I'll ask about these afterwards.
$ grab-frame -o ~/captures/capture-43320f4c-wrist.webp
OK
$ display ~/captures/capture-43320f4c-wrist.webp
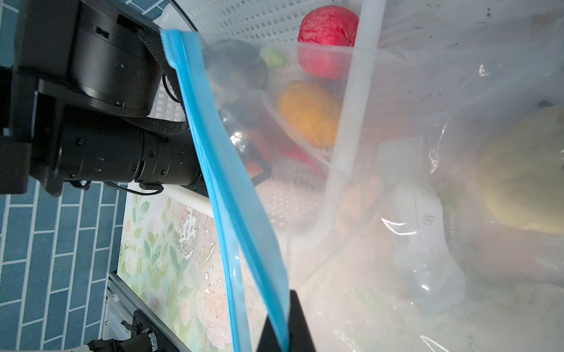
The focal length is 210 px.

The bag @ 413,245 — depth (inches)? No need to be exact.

Roughly 8 inches.

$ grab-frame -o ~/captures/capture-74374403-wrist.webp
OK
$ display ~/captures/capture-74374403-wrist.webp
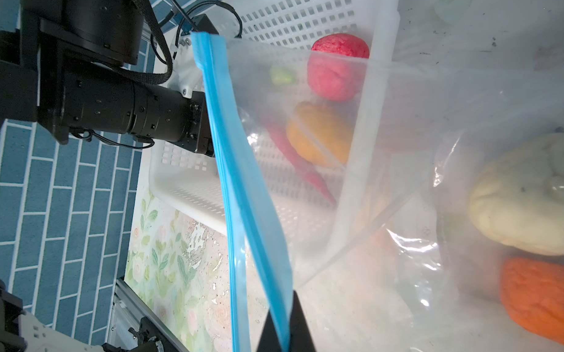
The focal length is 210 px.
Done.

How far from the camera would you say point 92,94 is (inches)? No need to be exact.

Roughly 7 inches.

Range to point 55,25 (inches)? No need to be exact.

Roughly 6 inches.

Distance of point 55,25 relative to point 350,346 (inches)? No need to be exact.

Roughly 15 inches.

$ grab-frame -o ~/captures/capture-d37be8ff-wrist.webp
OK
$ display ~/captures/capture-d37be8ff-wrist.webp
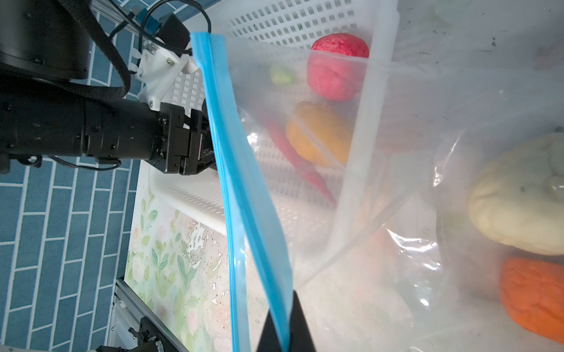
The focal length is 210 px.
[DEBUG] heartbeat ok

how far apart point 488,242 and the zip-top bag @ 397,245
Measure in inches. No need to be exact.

Roughly 3 inches.

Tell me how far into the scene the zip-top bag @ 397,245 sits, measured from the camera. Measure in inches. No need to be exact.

Roughly 9 inches.

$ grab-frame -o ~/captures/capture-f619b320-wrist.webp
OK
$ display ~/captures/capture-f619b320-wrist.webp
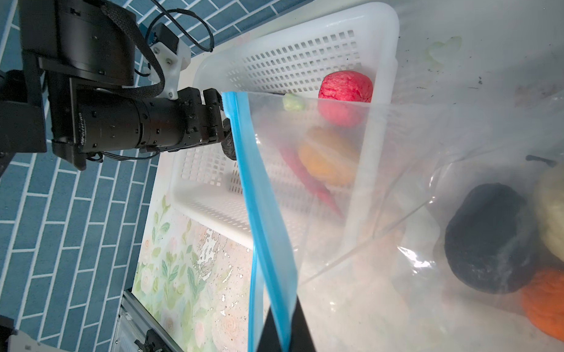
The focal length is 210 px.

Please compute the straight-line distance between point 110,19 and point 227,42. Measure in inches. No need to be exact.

Roughly 18 inches.

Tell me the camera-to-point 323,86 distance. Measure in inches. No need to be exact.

Roughly 11 inches.

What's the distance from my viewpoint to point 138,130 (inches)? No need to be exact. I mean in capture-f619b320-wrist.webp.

Roughly 8 inches.

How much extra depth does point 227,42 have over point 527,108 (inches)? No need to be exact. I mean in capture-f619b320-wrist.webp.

Roughly 14 inches.

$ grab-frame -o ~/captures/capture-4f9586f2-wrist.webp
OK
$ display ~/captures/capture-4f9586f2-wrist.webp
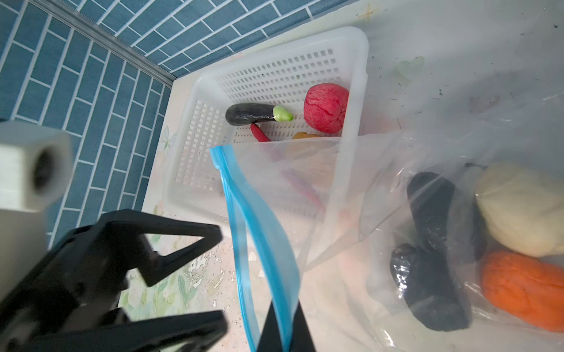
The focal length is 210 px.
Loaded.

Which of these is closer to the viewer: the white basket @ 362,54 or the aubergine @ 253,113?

The white basket.

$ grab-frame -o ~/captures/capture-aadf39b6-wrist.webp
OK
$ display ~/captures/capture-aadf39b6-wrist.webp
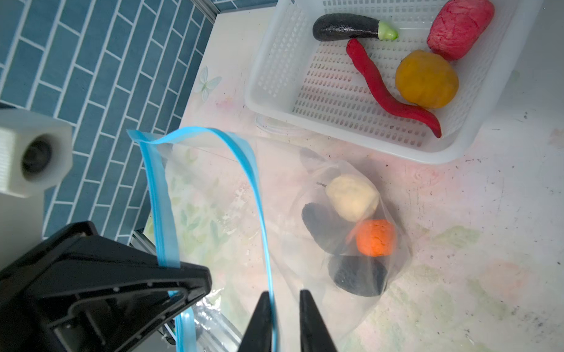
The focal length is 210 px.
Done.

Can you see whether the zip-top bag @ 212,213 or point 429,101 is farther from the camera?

The zip-top bag @ 212,213.

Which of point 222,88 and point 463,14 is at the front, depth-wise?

Point 463,14.

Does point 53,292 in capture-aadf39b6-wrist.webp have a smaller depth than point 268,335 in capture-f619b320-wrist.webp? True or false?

False.

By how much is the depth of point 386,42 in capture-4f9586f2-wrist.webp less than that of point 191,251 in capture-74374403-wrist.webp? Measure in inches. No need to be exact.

4 inches.

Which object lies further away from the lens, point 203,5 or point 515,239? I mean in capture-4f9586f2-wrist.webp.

Point 203,5.

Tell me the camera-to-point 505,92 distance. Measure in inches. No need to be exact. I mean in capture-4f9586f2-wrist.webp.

Roughly 10 inches.

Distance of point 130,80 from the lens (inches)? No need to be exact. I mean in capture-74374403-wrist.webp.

Roughly 7 inches.

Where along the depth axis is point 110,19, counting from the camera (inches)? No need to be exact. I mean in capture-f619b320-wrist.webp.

Roughly 6 inches.

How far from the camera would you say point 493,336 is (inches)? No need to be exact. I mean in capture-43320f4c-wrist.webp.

Roughly 7 inches.

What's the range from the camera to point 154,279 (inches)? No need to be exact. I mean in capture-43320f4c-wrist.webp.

Roughly 19 inches.

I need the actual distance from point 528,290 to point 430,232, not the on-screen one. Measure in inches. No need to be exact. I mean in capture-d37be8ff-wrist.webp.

Roughly 3 inches.

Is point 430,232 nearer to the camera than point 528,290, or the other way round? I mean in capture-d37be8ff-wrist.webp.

Point 528,290.

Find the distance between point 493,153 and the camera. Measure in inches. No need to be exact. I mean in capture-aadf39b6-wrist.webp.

Roughly 11 inches.

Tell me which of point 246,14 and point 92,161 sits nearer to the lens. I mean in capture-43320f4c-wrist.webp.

Point 92,161.

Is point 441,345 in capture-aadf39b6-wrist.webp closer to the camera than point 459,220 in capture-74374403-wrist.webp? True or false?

False.

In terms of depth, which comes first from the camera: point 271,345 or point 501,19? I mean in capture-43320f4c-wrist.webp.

Point 271,345.

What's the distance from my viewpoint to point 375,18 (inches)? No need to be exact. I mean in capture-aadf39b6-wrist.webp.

Roughly 15 inches.

